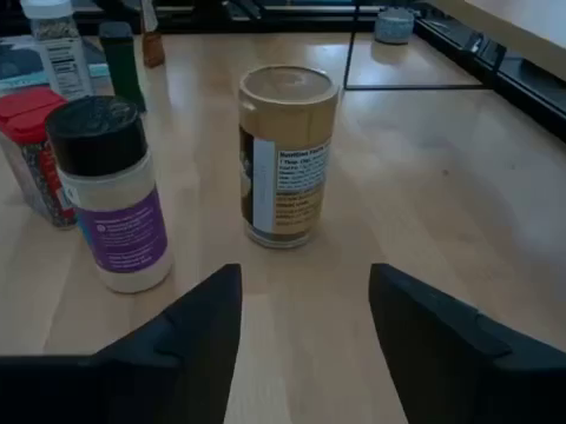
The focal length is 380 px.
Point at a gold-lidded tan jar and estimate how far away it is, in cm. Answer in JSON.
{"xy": [285, 153], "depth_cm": 22.3}
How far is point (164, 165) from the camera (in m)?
0.35
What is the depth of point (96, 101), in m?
0.20
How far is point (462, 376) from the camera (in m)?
0.06
